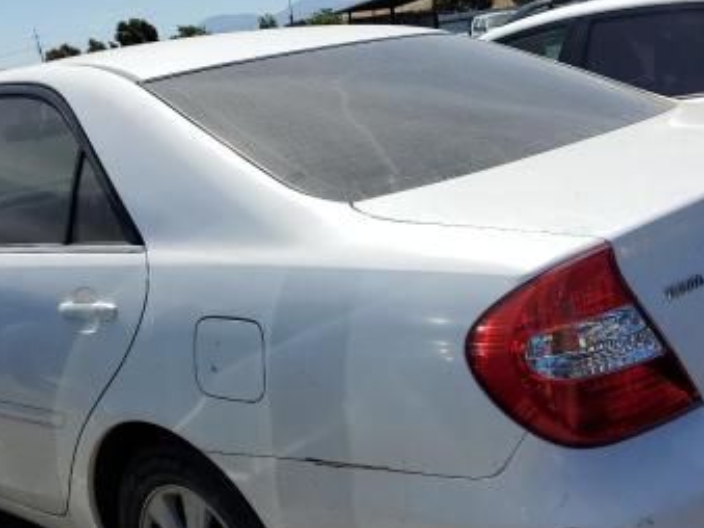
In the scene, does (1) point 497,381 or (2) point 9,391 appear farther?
(2) point 9,391

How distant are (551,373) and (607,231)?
30cm

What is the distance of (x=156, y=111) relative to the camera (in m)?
2.86

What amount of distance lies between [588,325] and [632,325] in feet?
0.31

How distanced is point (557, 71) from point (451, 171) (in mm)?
1090

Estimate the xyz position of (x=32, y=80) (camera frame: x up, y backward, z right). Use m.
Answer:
(0.52, -3.30, -0.91)

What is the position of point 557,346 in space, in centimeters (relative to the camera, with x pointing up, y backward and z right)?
(-15, -204, 37)

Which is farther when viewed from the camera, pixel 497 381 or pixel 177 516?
pixel 177 516

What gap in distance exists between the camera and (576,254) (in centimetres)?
207

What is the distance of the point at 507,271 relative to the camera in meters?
2.06

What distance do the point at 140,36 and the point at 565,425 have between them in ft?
199

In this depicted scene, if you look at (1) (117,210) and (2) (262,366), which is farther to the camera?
(1) (117,210)

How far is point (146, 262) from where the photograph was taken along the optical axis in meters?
2.70

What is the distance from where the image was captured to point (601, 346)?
6.78 feet

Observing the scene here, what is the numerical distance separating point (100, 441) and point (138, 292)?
0.42 m

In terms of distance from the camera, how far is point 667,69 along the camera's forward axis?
5.23 meters

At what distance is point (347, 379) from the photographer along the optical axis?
7.25ft

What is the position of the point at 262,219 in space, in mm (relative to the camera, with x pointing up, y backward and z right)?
(96, -2503, -194)

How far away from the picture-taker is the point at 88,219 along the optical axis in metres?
2.97

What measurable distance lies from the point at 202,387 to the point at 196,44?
1.39m

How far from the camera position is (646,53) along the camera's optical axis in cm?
535
